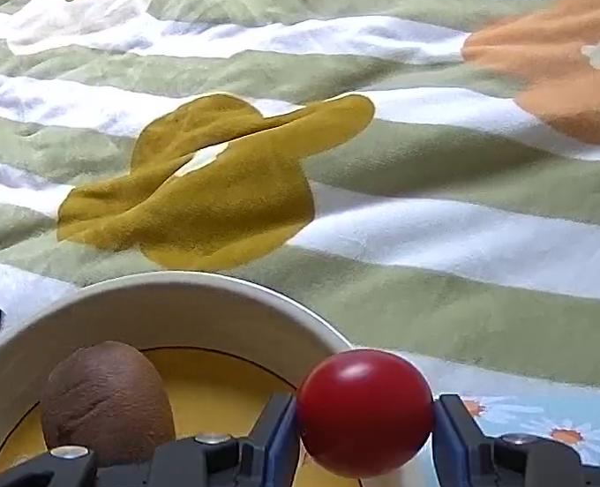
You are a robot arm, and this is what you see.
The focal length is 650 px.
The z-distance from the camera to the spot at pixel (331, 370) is 14 centimetres.
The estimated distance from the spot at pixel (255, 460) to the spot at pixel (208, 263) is 43 centimetres.
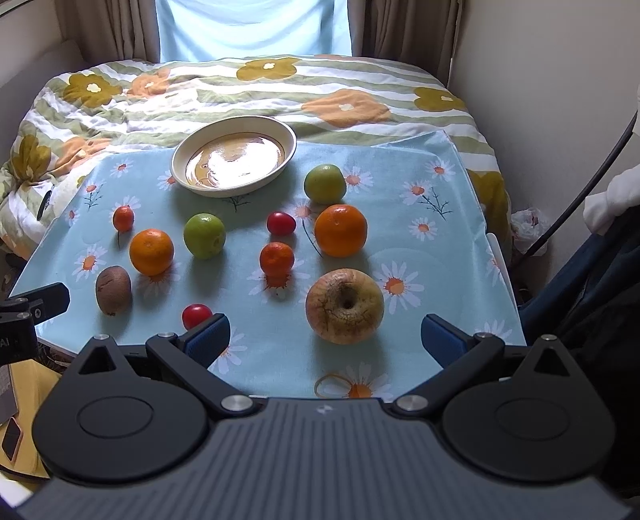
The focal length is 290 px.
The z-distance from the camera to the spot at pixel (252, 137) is 49 centimetres.
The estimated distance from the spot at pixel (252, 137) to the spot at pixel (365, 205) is 24 centimetres.
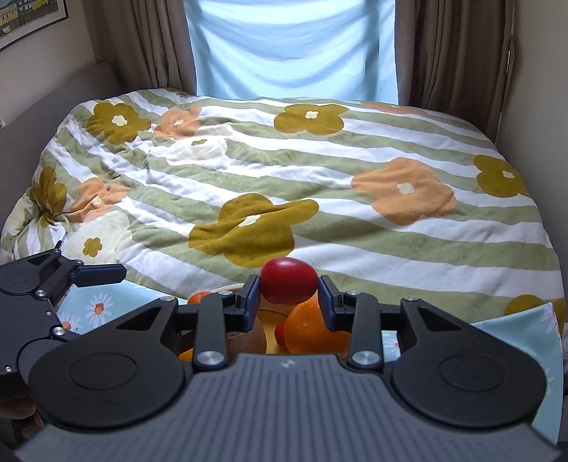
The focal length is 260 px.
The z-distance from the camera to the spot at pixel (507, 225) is 50 centimetres.
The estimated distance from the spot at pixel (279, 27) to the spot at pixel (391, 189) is 105 centimetres.
